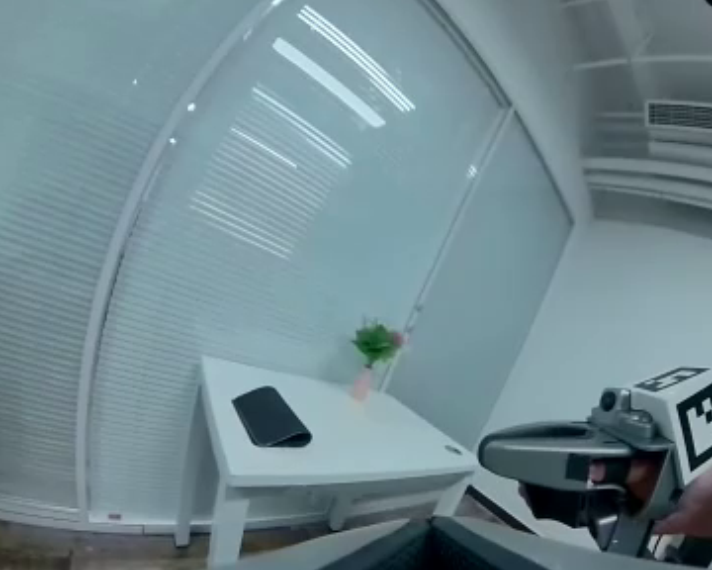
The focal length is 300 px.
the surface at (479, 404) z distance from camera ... 69.2 inches
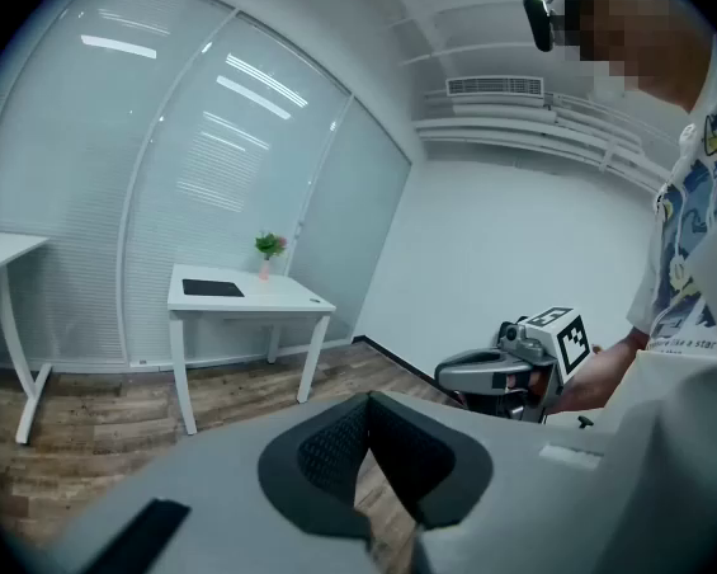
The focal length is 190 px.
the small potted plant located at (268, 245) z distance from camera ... 44.6 inches
